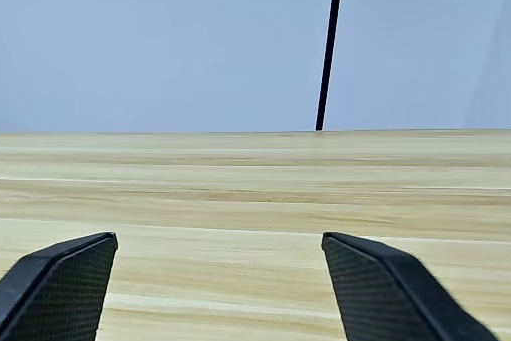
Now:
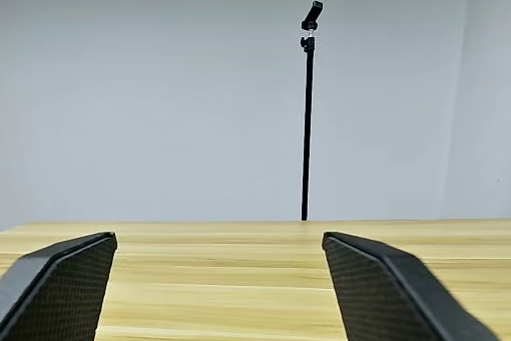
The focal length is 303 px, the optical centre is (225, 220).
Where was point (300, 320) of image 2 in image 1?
[309, 284]
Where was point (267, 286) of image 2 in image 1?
[268, 230]
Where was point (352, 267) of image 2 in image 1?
on the gripper
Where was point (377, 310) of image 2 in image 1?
on the gripper
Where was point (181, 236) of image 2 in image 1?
[167, 153]
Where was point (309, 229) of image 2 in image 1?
[322, 143]
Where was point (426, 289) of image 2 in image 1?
on the gripper
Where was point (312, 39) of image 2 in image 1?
out of view
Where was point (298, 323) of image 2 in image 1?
[307, 289]
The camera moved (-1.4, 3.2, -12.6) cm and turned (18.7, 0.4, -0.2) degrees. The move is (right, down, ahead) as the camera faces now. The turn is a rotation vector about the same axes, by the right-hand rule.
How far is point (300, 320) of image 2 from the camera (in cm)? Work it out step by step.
Match in image 1: (309, 284)
Lens distortion: small
With the camera's turn undone = (309, 284) rotated by (-18.7, -0.4, 0.2) degrees = (318, 399)
Parallax in y = 399 - 320 = 79 px
Pixels from centre = 399 - 220 = 179 px
Depth = (focal length × move down - pixels from centre × move ahead) / parallax = (303 × 3.2 - 179 × (-12.6)) / 79 = (969.6 - (-2255.4)) / 79 = 3225 / 79 = 40.8 cm
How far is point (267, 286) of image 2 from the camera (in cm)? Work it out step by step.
Match in image 1: (268, 230)
Lens distortion: small
With the camera's turn undone = (268, 230) rotated by (-18.7, -0.4, 0.2) degrees = (268, 334)
Parallax in y = 334 - 286 = 48 px
Pixels from centre = 334 - 220 = 114 px
Depth = (focal length × move down - pixels from centre × move ahead) / parallax = (303 × 3.2 - 114 × (-12.6)) / 48 = (969.6 - (-1436.4)) / 48 = 2406 / 48 = 50.1 cm
